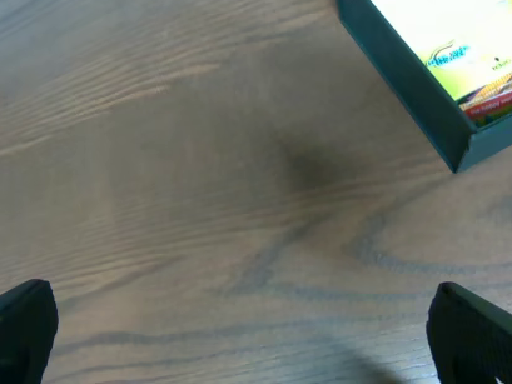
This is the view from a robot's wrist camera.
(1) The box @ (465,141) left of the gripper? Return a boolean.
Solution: false
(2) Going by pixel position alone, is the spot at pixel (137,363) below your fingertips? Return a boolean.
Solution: True.
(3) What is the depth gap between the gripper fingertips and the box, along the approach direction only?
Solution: Still 178 millimeters.
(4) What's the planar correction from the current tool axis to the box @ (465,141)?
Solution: Go 151 millimeters to the right and 36 millimeters down.
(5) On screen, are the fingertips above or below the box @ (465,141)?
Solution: In the picture, the fingertips are below the box @ (465,141).
